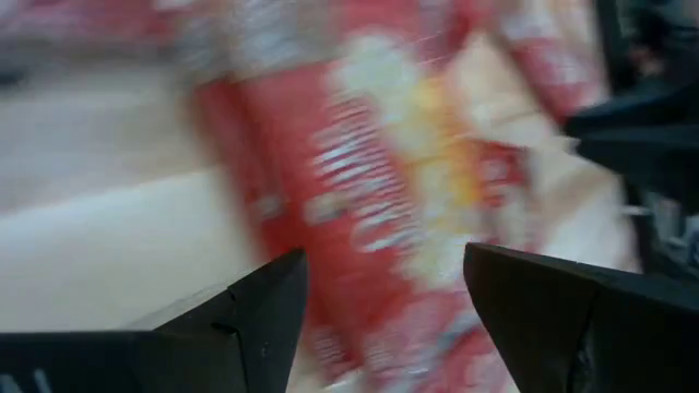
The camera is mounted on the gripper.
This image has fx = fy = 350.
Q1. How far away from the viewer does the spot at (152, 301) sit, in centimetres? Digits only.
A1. 12.3

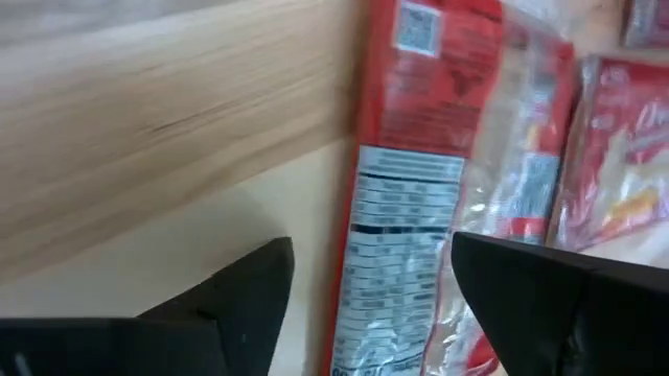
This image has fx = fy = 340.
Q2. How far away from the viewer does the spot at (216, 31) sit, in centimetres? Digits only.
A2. 7.7

